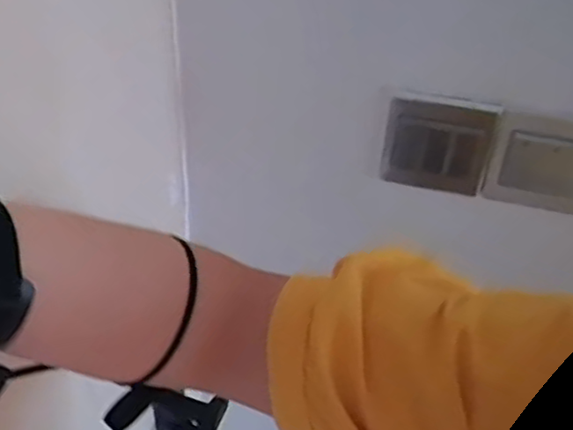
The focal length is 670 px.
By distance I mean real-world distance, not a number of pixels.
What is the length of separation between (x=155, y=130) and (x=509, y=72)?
30.4cm

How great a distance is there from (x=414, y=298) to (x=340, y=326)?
4.3cm

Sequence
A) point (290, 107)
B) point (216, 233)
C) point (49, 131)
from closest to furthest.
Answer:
point (290, 107)
point (49, 131)
point (216, 233)

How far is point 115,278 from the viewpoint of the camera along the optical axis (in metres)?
0.324

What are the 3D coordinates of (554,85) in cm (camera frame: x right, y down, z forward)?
(18.9, -9.2, 48.0)

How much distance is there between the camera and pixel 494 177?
21.51 inches

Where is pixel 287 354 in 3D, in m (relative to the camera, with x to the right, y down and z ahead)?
(0.000, 0.067, 0.323)

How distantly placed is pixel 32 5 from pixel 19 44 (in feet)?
0.124

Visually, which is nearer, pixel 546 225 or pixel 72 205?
pixel 546 225

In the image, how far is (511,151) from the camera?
0.526 metres

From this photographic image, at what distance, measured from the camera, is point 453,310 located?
12.50 inches

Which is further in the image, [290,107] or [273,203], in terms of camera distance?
[273,203]

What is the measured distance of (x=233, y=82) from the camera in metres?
0.547

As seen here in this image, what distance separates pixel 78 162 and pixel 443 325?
1.394ft

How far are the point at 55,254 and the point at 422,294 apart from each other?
17.8 centimetres

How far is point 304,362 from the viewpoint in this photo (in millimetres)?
319

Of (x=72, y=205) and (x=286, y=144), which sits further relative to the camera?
(x=72, y=205)

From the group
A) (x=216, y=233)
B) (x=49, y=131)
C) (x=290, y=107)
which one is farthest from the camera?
(x=216, y=233)

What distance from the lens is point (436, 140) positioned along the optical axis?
0.537 metres

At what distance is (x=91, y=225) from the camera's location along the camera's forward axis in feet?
1.057

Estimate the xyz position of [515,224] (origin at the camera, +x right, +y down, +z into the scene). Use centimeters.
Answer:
(19.1, 0.8, 56.7)

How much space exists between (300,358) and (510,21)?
0.826 ft

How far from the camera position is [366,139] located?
551mm
